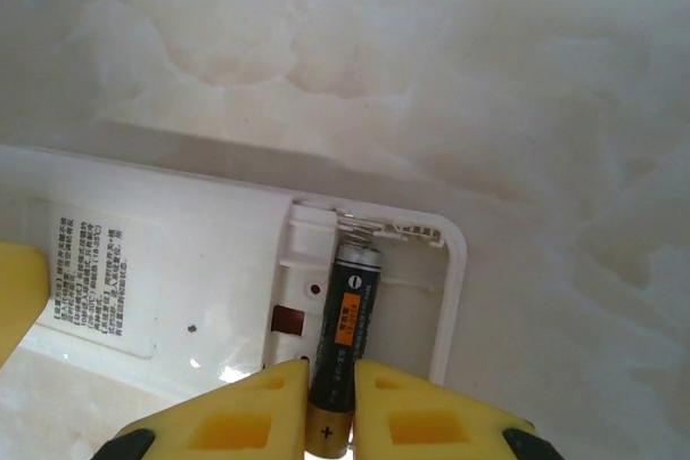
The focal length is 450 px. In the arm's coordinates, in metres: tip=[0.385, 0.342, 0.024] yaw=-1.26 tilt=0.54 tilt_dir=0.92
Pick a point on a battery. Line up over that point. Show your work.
Battery: pixel (356, 262)
Spot straight below the gripper: (328, 382)
Error right in the picture ≈ 0.006 m
Error up in the picture ≈ 0.025 m
Picture right, in the arm's axes = (cos(yaw), sin(yaw)) = (cos(-1.26), sin(-1.26)) = (0.306, -0.952)
Picture up, in the arm's axes = (-sin(yaw), cos(yaw)) = (0.952, 0.306)
Move = error right * picture right + error up * picture up = 0.006 * (0.306, -0.952) + 0.025 * (0.952, 0.306) = (0.026, 0.002) m
Target = tip + move = (0.385, 0.342) + (0.026, 0.002) = (0.411, 0.344) m
Distance to move = sqrt(0.026^2 + 0.002^2) = 0.026 m
Lined up before moving (within 0.02 m)? 0.026 >= 0.02, so no
